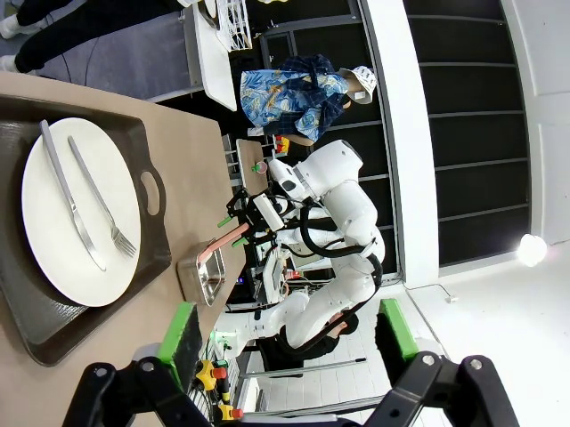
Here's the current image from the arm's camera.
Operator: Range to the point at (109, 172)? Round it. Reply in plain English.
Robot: Its depth is about 0.4 metres.
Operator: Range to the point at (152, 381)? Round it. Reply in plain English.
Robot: Its depth is about 0.1 metres.
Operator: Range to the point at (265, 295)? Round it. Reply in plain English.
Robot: Its depth is about 2.4 metres.
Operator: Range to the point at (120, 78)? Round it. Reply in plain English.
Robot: Its depth is about 1.9 metres.
